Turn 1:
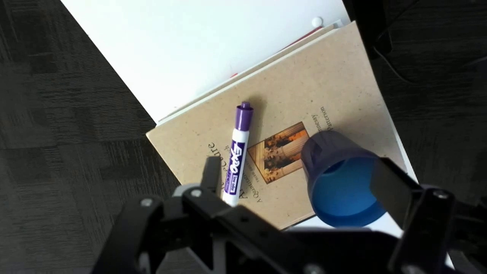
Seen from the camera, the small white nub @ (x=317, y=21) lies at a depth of 36 centimeters.
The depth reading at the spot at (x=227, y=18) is 35 centimeters.
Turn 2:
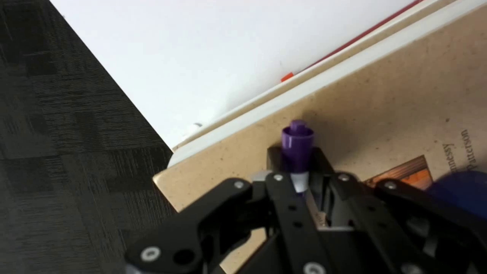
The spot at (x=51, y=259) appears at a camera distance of 114 centimeters.
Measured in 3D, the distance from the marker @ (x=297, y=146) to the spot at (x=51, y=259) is 138 centimeters.
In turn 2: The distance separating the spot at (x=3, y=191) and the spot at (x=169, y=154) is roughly 64 centimeters.
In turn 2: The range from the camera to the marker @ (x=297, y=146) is 15 centimeters.
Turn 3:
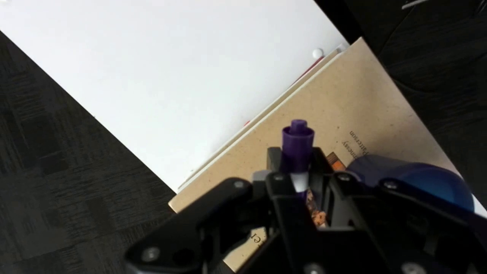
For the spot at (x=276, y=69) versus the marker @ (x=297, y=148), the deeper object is the spot at (x=276, y=69).
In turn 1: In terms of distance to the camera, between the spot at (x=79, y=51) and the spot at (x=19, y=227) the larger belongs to the spot at (x=19, y=227).
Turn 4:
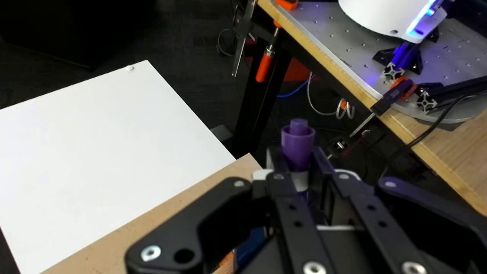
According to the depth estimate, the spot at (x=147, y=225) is 28 centimeters from the camera.
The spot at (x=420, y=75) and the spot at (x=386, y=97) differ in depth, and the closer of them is the spot at (x=386, y=97).
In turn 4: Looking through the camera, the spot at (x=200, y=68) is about 145 centimeters away.
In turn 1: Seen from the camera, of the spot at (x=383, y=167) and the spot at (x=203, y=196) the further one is the spot at (x=383, y=167).
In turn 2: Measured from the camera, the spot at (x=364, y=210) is 10 centimeters away.
